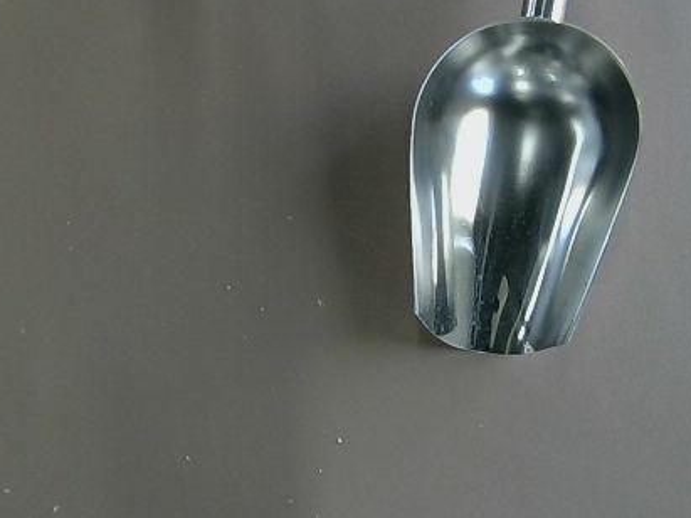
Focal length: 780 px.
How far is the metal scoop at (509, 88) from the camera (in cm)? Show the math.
Physical size ≈ 8.6 cm
Edge pixels: (422, 88), (631, 88)
Size in pixels = 631 − 422 = 209 px
Distance from the camera = focal length × physical size ÷ size in pixels = 780 × 8.6 ÷ 209 = 32.1 cm
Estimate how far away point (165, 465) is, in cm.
35.5
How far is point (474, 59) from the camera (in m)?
0.33
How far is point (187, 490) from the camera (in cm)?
35.3
